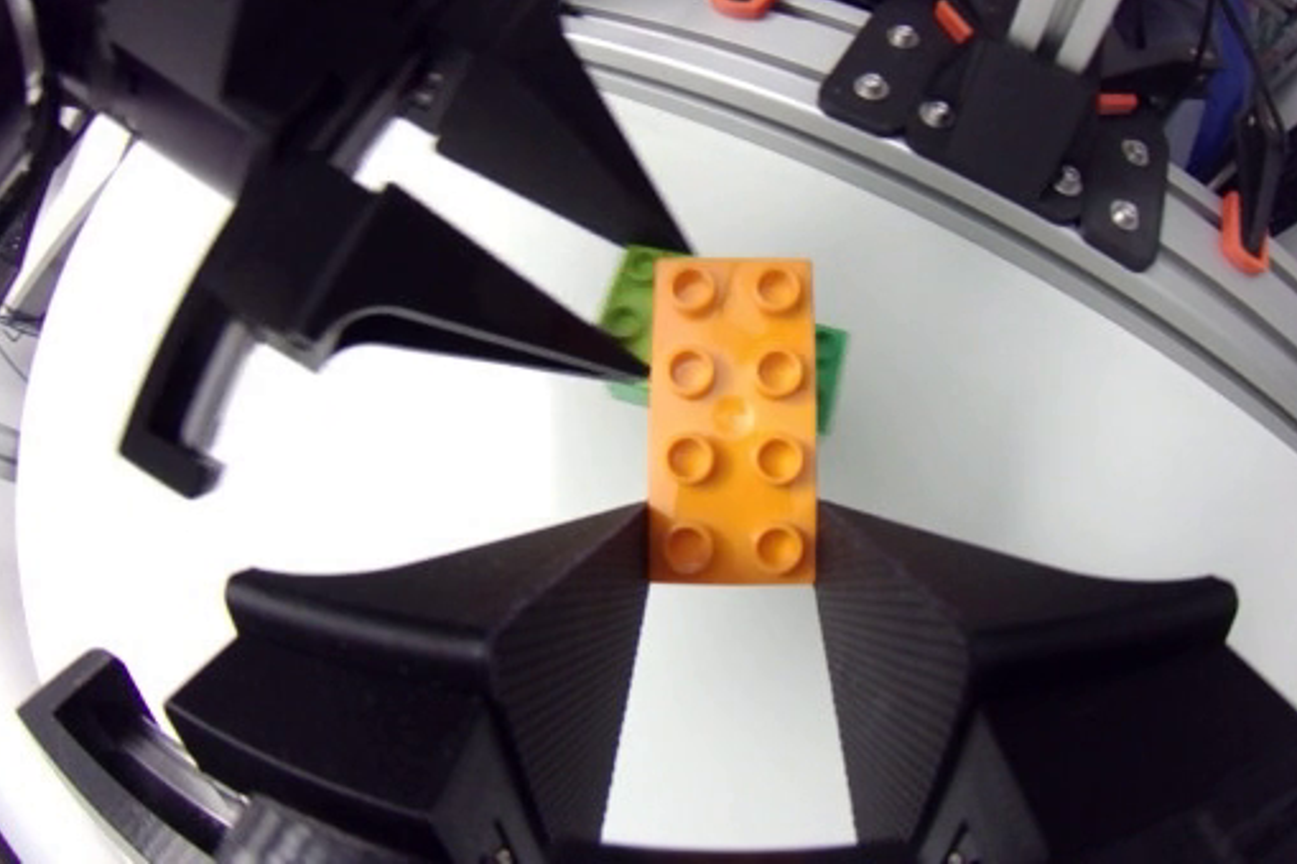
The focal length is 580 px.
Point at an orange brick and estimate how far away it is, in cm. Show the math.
Location: (735, 330)
Opposite edges: (731, 261), (731, 582)
Apparent size = 582 - 261 = 321 px
True size ≈ 6.4 cm
Distance from the camera = focal length × true size / apparent size = 580 × 6.4 / 321 = 11.6 cm
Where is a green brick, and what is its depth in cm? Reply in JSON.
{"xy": [628, 314], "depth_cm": 14.2}
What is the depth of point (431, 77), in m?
0.11
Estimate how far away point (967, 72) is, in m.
0.18
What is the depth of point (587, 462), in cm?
22.7
